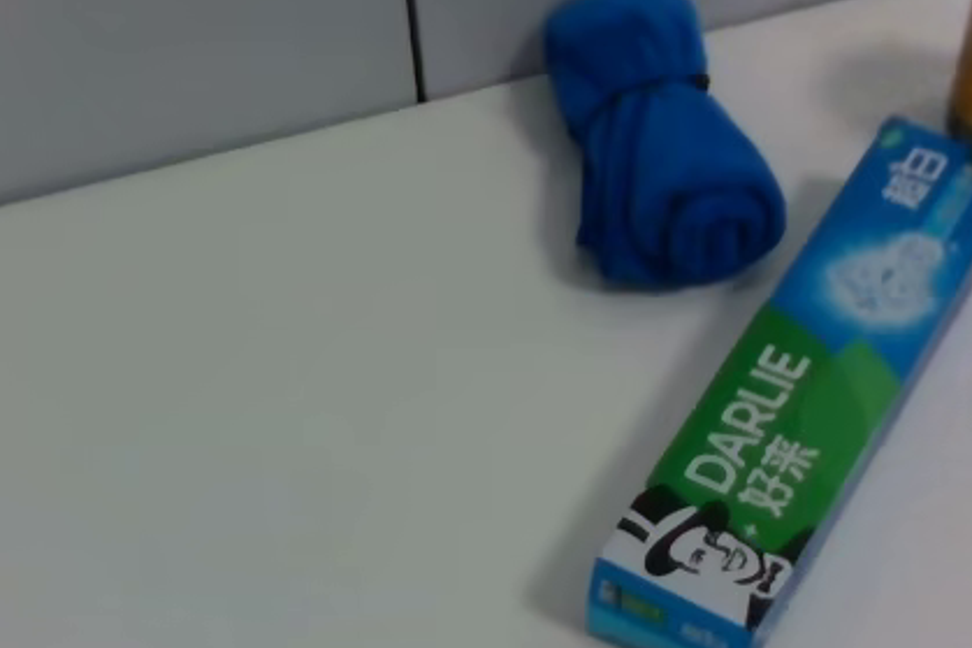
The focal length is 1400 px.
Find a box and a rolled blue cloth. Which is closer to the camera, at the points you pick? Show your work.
Box: at (801, 442), depth: about 47.9 cm
Rolled blue cloth: at (662, 168), depth: about 54.8 cm
Comparison: 47.9 < 54.8
Answer: box
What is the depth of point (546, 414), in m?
0.557
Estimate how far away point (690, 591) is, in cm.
45.4
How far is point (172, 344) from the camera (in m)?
0.612
